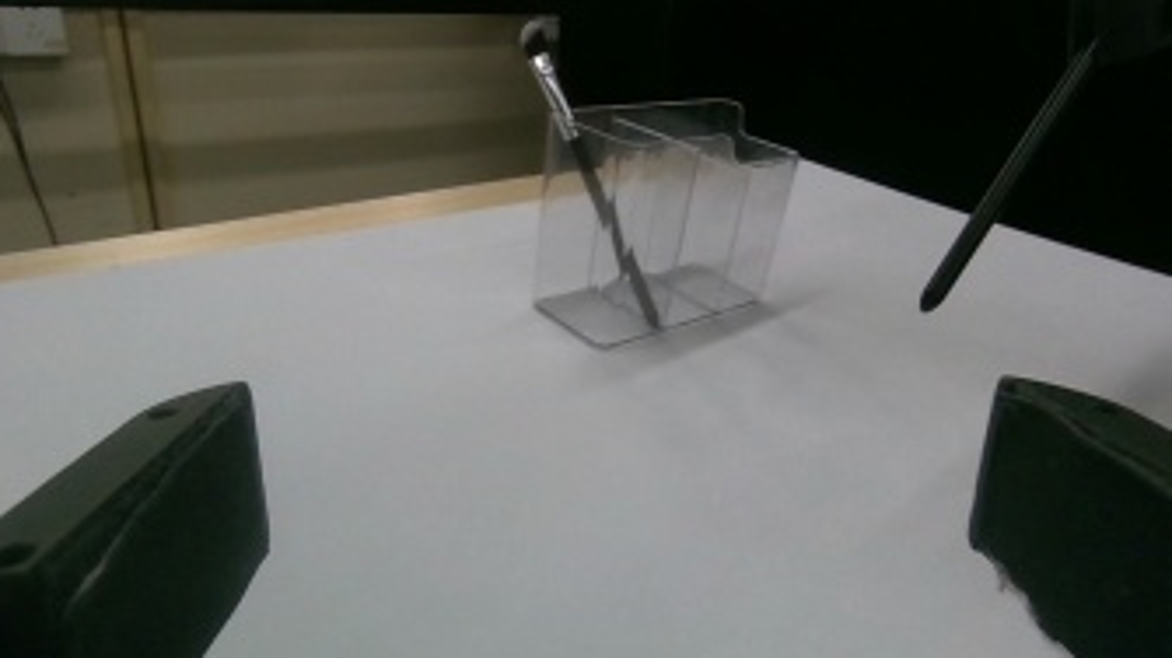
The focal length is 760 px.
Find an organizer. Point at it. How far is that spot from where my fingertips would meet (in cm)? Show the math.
Where the fingertips would meet: pixel (607, 411), depth ~ 11.4 cm
Organizer: pixel (694, 180), depth ~ 34.8 cm
Forward = object depth - fingertip depth = 34.8 - 11.4 = 23.4 cm
Right of the fingertips ~ 6.0 cm
Down from the fingertips ~ -9.0 cm
Distance = sqrt(forward**2 + right**2 + down**2) = sqrt(23.4**2 + 6.0**2 + (-9.0)**2) = 25.8 cm
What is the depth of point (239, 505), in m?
0.08
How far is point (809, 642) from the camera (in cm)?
22.5
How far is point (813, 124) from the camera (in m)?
1.24
